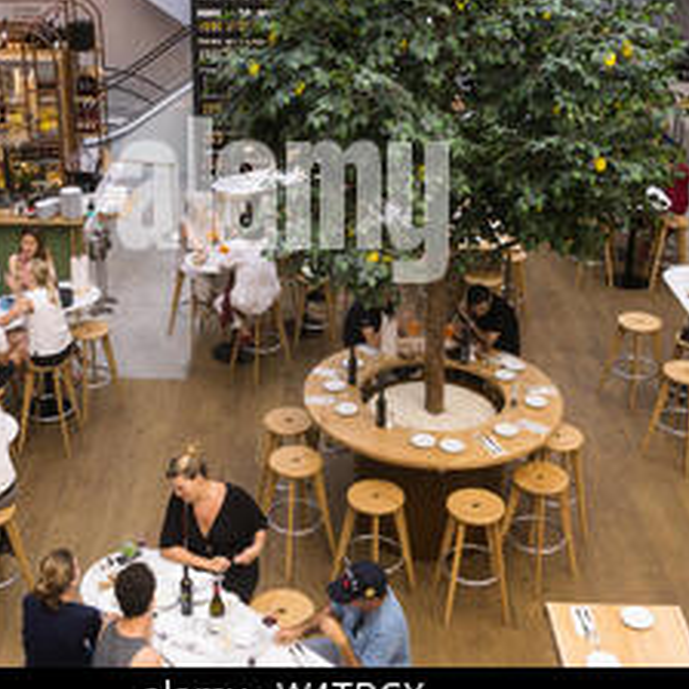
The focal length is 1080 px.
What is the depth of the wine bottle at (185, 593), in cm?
469.9
